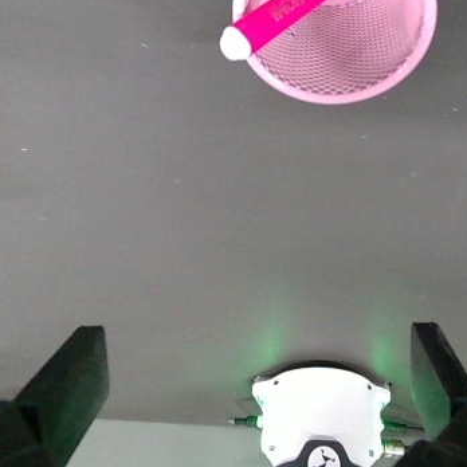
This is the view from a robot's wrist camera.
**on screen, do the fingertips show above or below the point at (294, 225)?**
The fingertips appear below the point at (294, 225) in the photo.

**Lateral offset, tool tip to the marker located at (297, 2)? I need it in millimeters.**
Estimate: 12 millimeters to the right.

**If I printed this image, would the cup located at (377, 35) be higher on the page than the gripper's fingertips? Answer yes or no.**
Yes.

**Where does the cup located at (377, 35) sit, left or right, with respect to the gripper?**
From what I can see, right.

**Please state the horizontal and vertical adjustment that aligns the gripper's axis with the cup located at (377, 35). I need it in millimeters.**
The gripper should go 55 millimeters to the right and 119 millimeters up.

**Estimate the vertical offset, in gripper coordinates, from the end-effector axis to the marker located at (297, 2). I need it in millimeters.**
It's 128 millimeters up in the gripper's frame.

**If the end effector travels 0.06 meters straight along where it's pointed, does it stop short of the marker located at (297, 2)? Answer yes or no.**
yes

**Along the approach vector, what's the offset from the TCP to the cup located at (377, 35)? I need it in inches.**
That'd be 5.0 inches.

